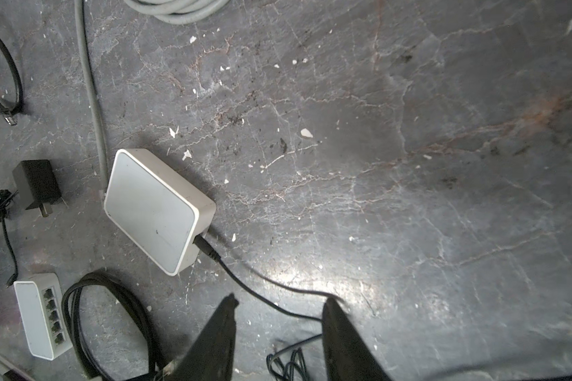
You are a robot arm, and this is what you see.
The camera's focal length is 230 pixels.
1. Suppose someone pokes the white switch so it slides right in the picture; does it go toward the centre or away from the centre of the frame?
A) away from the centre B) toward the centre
B)
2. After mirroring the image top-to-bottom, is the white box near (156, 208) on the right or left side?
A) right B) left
B)
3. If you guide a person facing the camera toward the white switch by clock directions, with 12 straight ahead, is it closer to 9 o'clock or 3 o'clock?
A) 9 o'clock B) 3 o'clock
B)
